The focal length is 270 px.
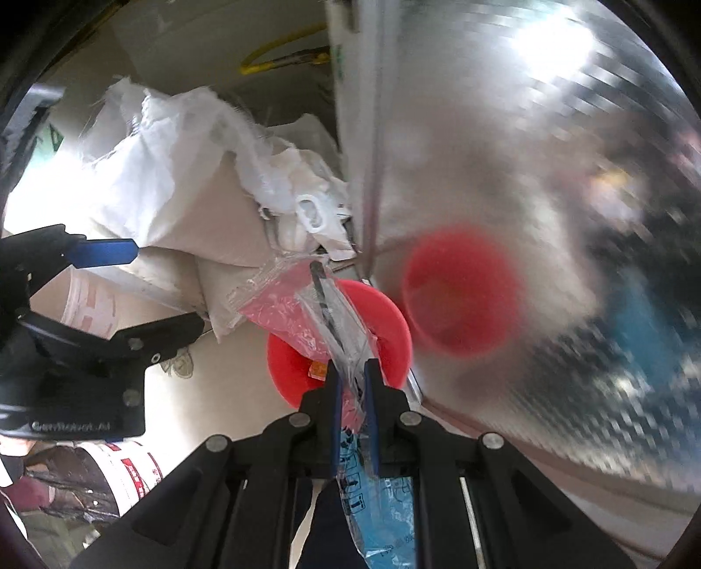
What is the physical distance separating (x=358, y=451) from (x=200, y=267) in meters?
0.52

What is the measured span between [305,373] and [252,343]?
0.19m

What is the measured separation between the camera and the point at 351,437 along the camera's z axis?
103 mm

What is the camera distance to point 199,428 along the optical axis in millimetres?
568

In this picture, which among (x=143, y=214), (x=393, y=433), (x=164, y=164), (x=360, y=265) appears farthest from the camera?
(x=360, y=265)

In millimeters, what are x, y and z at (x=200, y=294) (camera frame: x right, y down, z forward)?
(-309, -9, 478)

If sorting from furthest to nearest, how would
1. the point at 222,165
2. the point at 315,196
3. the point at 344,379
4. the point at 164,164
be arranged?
the point at 315,196 > the point at 222,165 > the point at 164,164 > the point at 344,379

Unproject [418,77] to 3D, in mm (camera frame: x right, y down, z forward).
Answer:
(37, -120, 101)

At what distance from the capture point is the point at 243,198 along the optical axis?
0.36m

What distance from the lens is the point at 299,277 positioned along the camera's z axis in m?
0.14

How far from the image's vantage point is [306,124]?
0.988ft

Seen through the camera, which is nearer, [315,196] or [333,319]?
[333,319]

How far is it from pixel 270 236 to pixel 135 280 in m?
0.27

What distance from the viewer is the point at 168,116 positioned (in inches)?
5.63

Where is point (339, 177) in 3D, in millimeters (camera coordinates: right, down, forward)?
(-16, -168, 337)

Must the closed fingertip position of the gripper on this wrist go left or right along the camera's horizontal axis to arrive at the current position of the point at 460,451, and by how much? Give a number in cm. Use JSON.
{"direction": "right", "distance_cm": 3.1}

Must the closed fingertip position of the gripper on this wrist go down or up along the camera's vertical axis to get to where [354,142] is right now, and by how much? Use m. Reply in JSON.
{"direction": "up", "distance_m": 0.185}

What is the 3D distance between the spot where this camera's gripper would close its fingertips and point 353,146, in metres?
0.21

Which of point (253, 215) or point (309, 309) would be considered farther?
point (253, 215)

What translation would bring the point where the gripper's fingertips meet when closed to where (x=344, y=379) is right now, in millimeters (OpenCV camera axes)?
(-4, -1, -17)

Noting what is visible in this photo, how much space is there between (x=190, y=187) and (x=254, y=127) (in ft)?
0.35

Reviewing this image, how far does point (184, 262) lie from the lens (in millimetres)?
436

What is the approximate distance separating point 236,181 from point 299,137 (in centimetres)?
11.2

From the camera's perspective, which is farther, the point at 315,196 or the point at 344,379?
the point at 315,196

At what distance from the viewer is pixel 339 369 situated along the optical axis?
0.11 meters

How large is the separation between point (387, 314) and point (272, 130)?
1.052 ft

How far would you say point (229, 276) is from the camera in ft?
1.62
